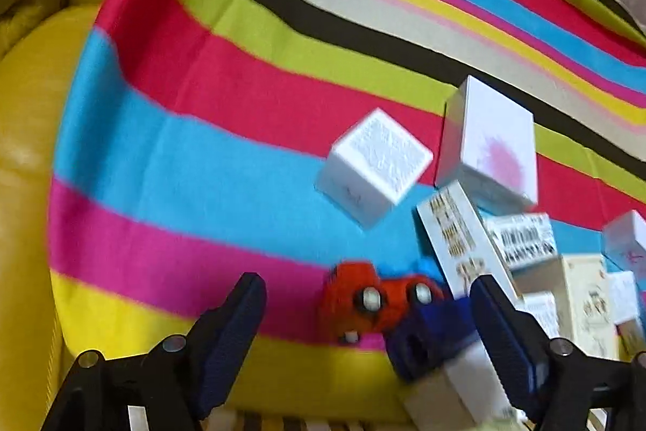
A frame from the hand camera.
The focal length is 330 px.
Where would you grab the pink-blotted white box at <490, 144>, its right or left side, to pull it out toward the nearest side edge of the image?

Right

Which half of a mirrored copy of this photo contains the part of the striped cloth at <210, 150>, left or right?

Right

If the striped cloth at <210, 150> were knocked straight sideways toward the farther of the photo's left and right edges, which edge would it head for, right or left?

Right

